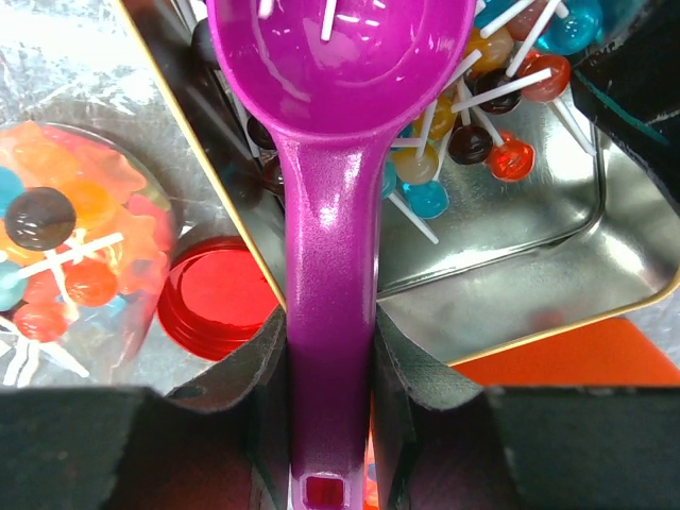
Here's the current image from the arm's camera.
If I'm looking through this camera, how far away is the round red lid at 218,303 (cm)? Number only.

19.1

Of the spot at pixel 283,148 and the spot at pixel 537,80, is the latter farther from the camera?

yes

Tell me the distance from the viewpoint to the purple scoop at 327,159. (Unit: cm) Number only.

9.5

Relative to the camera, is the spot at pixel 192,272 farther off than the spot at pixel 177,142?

yes

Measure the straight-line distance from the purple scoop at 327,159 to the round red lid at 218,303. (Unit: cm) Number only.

11.8

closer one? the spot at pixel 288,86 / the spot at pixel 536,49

spot at pixel 288,86

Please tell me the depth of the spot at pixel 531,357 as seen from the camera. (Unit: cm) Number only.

20.1

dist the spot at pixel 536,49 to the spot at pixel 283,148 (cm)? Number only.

8.7

